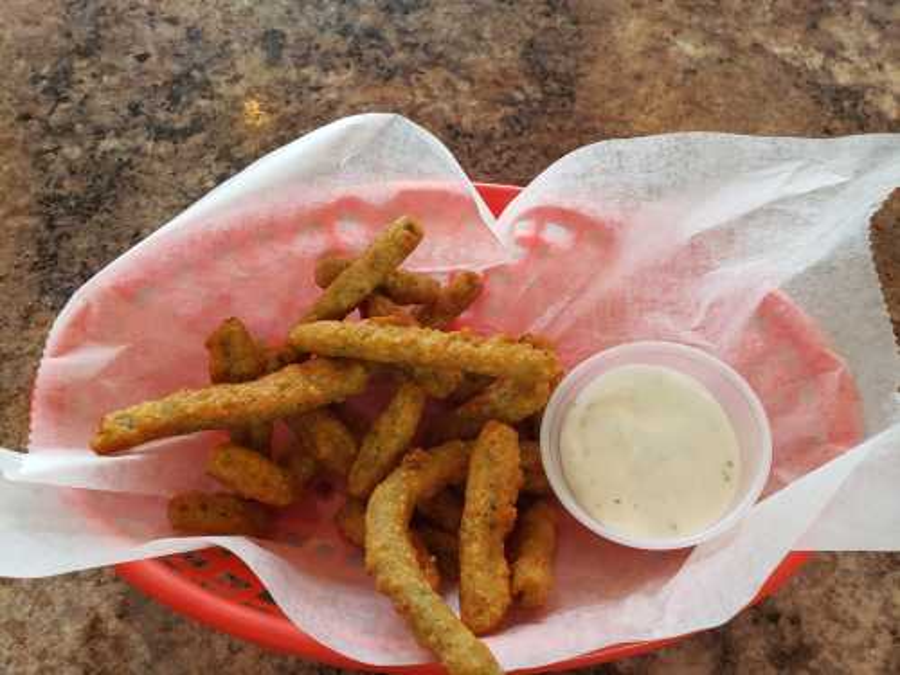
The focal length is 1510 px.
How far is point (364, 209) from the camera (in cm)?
48.5
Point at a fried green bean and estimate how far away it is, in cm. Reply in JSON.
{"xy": [233, 402], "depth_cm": 43.1}
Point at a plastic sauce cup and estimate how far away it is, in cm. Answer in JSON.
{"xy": [717, 387], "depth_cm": 47.7}
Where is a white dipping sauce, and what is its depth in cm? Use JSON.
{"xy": [650, 452], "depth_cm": 45.5}
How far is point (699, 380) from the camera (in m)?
0.479
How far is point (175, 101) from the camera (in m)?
0.589
